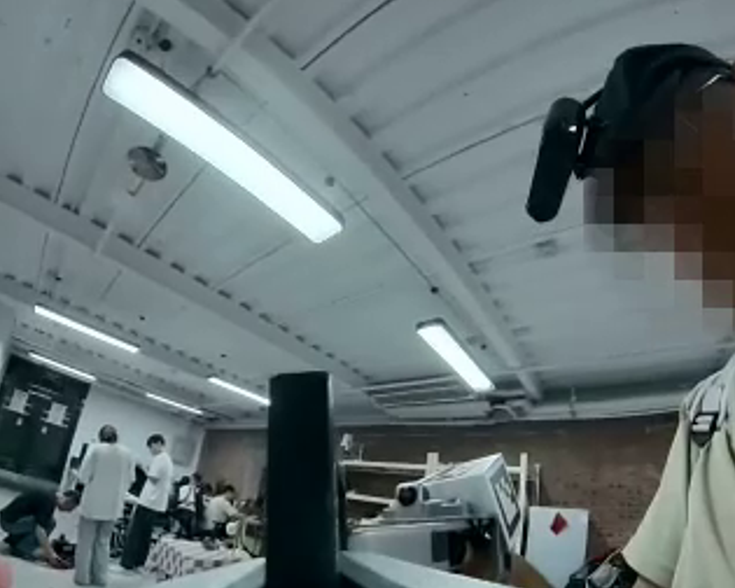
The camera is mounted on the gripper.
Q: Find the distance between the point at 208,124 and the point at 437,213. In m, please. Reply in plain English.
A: roughly 1.27 m
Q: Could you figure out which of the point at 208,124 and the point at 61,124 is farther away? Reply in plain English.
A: The point at 61,124 is deeper.
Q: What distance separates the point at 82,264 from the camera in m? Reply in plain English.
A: It's roughly 2.70 m from the lens.
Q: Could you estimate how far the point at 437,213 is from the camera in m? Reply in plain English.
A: Its depth is about 2.06 m.
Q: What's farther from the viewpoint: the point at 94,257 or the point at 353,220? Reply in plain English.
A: The point at 94,257 is the farther one.
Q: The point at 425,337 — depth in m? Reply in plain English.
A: Approximately 2.45 m.
